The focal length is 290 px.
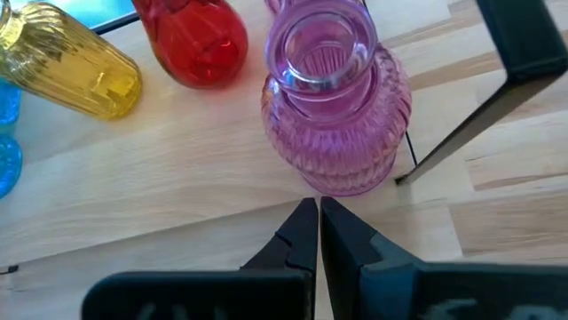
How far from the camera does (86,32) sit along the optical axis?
201mm

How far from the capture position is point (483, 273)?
35 millimetres

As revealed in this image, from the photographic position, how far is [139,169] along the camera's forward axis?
0.234 metres

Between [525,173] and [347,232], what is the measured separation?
8.10 inches

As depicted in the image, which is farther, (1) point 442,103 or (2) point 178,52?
(1) point 442,103

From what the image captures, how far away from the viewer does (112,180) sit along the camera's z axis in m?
0.238

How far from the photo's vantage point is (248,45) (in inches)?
9.08

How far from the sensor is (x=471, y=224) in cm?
21.0

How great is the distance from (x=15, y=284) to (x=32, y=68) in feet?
0.808

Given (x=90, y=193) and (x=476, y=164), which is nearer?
(x=476, y=164)

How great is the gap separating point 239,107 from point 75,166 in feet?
0.518

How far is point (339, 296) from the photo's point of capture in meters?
0.076

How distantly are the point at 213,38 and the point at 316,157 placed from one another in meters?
0.123

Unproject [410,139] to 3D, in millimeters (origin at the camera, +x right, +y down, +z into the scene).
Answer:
(97, -17, 233)

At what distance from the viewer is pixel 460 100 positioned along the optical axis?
22.9 cm

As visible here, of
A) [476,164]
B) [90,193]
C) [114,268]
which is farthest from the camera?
[114,268]

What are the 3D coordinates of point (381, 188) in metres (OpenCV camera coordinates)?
(0.072, 0.023, 0.229)

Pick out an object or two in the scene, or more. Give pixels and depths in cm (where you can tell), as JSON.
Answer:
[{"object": "pink ribbed vase", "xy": [335, 112]}, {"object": "black upright rod", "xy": [524, 66], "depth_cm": 5.9}]
